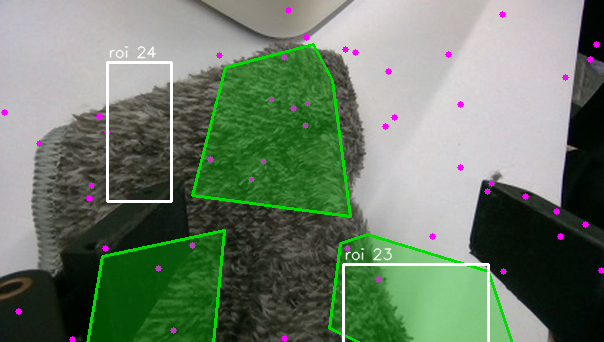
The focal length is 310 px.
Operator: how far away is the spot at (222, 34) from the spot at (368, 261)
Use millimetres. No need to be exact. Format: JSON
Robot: {"answer_mm": 184}
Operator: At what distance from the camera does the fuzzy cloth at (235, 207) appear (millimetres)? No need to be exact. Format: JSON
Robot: {"answer_mm": 113}
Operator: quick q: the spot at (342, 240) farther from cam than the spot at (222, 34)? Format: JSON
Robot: {"answer": false}
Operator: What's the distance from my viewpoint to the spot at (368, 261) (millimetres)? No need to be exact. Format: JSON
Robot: {"answer_mm": 96}
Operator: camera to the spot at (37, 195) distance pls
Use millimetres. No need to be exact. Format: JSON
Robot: {"answer_mm": 85}
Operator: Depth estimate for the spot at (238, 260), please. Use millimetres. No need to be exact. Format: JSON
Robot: {"answer_mm": 109}
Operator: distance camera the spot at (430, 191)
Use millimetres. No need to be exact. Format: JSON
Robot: {"answer_mm": 173}
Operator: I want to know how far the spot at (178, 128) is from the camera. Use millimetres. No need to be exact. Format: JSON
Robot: {"answer_mm": 102}
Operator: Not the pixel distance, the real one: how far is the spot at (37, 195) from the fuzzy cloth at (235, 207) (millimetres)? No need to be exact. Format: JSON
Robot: {"answer_mm": 57}
